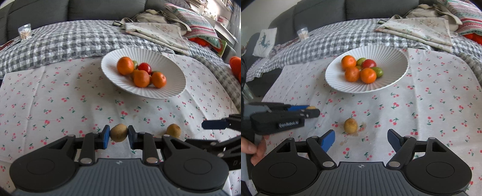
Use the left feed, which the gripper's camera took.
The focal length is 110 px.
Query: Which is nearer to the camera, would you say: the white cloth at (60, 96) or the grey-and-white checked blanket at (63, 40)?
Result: the white cloth
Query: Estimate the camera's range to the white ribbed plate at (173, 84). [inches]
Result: The camera is 10 in from the white ribbed plate at (173, 84).
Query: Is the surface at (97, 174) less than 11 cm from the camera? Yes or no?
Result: Yes
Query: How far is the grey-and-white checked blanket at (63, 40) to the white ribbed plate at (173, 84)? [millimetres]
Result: approx 359 mm
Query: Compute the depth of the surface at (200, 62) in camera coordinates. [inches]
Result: The depth is 15 in.
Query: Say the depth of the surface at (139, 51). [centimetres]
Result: Its depth is about 32 cm.
